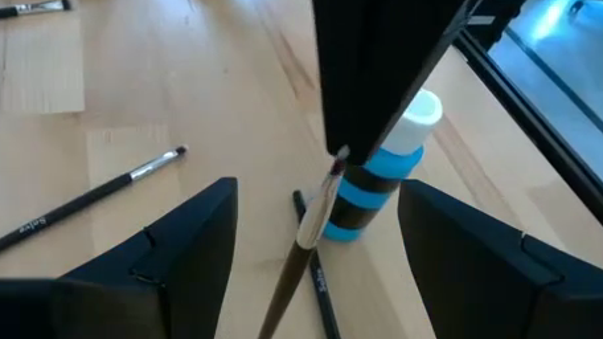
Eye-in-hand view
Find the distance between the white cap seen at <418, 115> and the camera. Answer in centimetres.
Depth: 17.5 cm.
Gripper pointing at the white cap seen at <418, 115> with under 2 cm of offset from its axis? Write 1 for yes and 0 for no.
0
